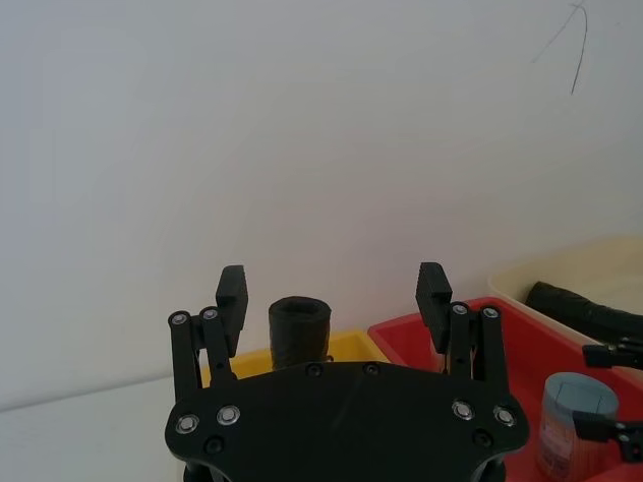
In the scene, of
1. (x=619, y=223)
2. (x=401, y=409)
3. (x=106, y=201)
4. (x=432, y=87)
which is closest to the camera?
(x=401, y=409)

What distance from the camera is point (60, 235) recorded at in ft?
1.309

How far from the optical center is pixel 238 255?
1.529 feet

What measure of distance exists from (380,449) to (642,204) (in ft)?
2.576

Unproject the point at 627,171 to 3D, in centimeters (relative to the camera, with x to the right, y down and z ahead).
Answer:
(48.8, -11.1, 63.4)

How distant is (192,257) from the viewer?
450 millimetres

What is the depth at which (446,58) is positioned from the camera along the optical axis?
1.593ft

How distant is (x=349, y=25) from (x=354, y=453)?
449mm

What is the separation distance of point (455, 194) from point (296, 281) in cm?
24.8

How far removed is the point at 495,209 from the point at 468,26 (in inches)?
9.76

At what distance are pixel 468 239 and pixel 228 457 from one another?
0.543 m

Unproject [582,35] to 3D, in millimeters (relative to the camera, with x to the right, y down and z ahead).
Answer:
(350, -277, 535)

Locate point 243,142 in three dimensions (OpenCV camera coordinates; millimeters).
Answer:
(-85, -107, 437)

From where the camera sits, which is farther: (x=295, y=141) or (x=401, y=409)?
(x=295, y=141)

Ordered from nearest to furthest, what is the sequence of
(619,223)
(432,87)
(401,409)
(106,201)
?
(401,409) < (106,201) < (432,87) < (619,223)

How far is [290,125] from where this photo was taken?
0.448m

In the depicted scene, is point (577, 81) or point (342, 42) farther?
point (577, 81)

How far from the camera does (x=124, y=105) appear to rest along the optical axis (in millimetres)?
393

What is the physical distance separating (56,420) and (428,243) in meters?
0.497

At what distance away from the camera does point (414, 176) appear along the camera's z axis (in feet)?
1.703

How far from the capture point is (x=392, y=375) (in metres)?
0.114

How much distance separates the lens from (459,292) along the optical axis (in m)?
0.597

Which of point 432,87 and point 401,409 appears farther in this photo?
point 432,87
